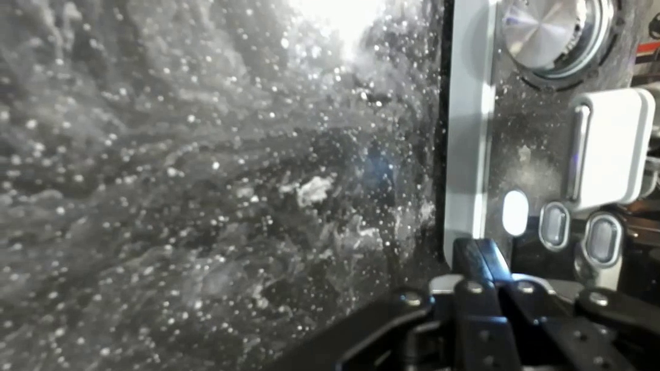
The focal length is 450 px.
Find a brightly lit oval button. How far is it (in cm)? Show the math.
Location: (516, 212)
Edges: (515, 190), (515, 236)
Size in pixels = 236 - 190 = 46 px
Physical size ~ 1.7 cm
Distance = focal length * physical size / size in pixels = 450 * 1.7 / 46 = 16.6 cm
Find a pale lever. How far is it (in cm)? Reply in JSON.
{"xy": [612, 145], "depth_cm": 11.6}
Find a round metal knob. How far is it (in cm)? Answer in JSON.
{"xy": [540, 33], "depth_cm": 13.0}
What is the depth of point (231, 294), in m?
0.156
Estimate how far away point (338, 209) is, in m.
0.172
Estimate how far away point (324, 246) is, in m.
0.172
